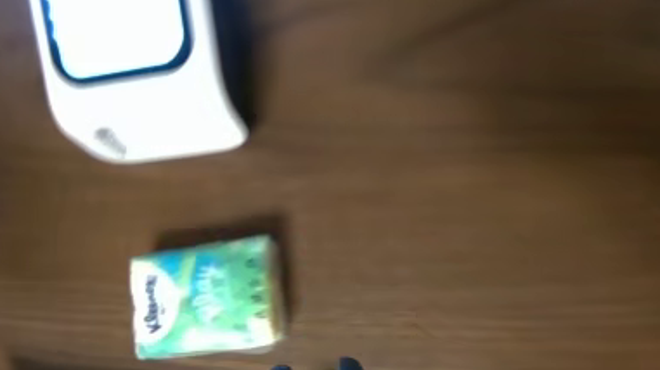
The range from the camera to the point at 336,286 is 11.4 in.
The distance from the camera to the point at 350,282 comes out to 11.4 in.
From the lens, the point at 323,357 is about 11.2 in away.
The distance from the point at 539,192 to the point at 291,286 is 5.3 in.
The camera is separated from the point at 451,89 by 11.9 in.
The range from the camera to the point at 447,363 is 10.8 in.
